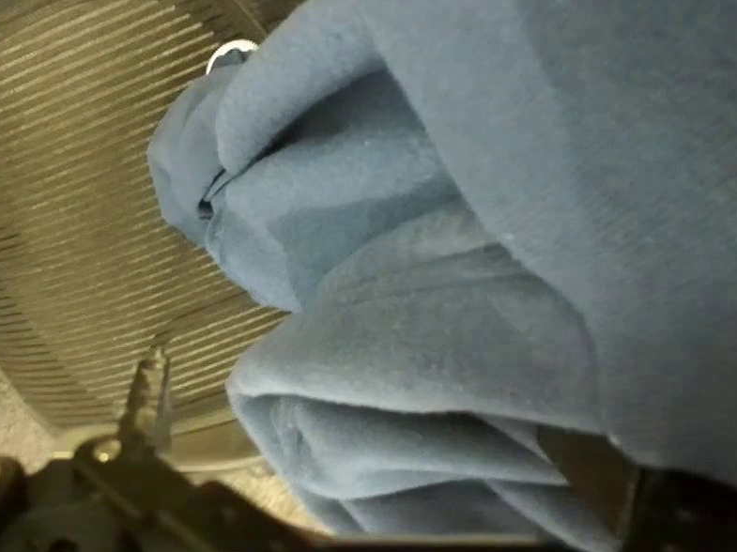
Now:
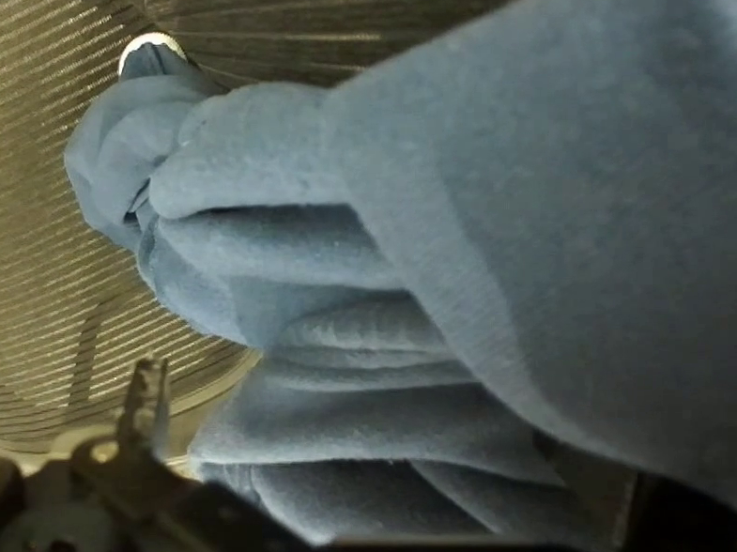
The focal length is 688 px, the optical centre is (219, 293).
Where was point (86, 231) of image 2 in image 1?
[162, 227]
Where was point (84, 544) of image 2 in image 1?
on the gripper
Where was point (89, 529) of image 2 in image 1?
on the gripper
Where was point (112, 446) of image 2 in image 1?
on the gripper
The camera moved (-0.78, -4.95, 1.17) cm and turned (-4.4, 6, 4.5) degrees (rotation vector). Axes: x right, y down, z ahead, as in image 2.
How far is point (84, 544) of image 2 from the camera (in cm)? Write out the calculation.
In image 1: it moves with the camera, so can't triangulate
Depth by eye ≈ 11.5 cm
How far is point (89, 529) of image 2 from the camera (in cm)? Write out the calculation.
In image 1: it moves with the camera, so can't triangulate
Depth by eye ≈ 11.3 cm
